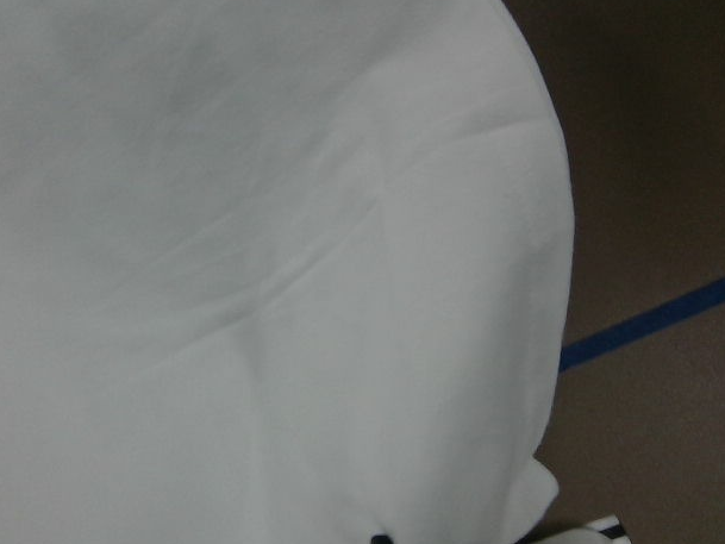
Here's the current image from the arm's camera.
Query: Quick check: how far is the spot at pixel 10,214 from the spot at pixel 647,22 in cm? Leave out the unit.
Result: 27.8
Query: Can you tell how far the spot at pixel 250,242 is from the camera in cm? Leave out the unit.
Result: 23.4
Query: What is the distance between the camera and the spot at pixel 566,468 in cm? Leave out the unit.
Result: 24.8
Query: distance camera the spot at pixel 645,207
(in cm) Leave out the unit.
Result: 22.9
